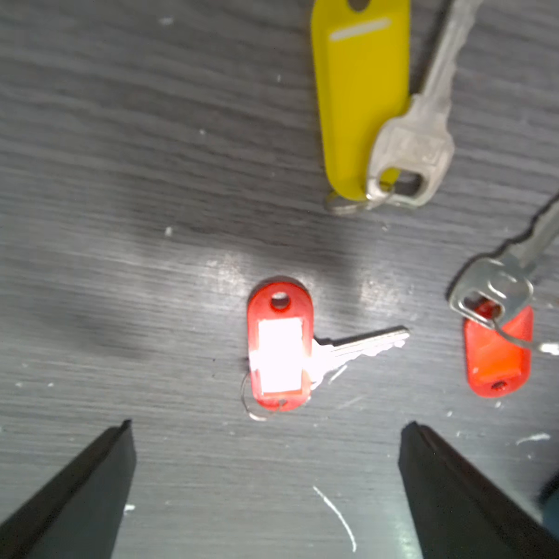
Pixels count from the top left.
Input: Checking alignment with the yellow tag located at (360, 41): does the arm go left or right?
Output: The answer is right.
Input: how far from the red tag located at (279, 309) are the gripper tips right now
Output: About 4.0 cm straight-line.
Input: Robot self-check: advance 1 cm in gripper direction; still short of the yellow tag located at (360, 41)? Write 1 for yes and 0 for no.
Output: 1
Input: Up or down relative to the camera picture to get the arm pointing at the yellow tag located at (360, 41)?
Output: Should be up.
